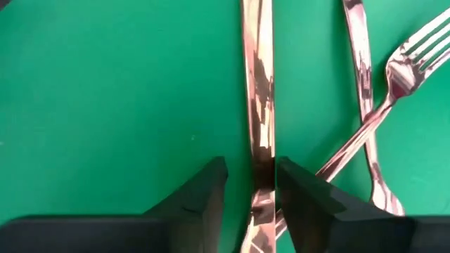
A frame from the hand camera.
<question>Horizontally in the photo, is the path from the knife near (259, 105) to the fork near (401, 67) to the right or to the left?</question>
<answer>Right</answer>
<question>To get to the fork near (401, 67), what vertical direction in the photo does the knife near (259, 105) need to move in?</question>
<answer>Up</answer>
